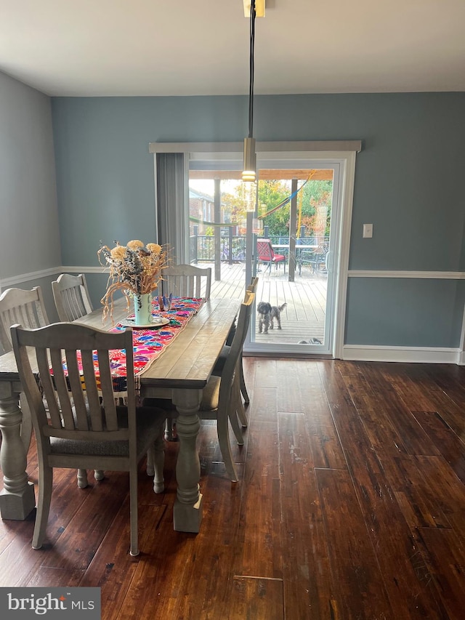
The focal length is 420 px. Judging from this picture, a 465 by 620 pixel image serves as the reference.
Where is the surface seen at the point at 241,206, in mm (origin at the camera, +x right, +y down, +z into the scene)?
(91, -1047, 4270)

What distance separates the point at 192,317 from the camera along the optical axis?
2787mm

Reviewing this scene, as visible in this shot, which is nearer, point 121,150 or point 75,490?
point 75,490

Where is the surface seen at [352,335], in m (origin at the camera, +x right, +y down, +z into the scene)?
(1.22, 0.26, 4.31)

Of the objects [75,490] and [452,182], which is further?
[452,182]

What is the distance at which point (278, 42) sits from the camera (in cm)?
282

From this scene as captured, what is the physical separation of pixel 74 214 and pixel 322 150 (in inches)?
99.0

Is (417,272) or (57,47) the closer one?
(57,47)

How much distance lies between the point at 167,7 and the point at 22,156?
1.96m

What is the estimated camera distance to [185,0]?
230 centimetres

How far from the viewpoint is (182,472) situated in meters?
1.89

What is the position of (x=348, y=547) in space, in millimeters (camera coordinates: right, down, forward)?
(505, 1036, 1848)

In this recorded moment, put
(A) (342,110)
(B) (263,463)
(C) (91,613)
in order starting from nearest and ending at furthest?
(C) (91,613) < (B) (263,463) < (A) (342,110)

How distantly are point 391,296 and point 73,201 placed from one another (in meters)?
3.31

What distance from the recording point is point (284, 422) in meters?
2.95

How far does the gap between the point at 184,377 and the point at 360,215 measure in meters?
2.97

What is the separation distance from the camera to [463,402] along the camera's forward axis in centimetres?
335

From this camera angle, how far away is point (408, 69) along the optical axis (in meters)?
3.29

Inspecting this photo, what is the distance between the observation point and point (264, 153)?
4031mm

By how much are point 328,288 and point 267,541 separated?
114 inches

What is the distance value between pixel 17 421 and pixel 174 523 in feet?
2.80

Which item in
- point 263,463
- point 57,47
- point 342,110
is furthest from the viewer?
point 342,110

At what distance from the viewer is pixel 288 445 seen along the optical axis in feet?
8.76
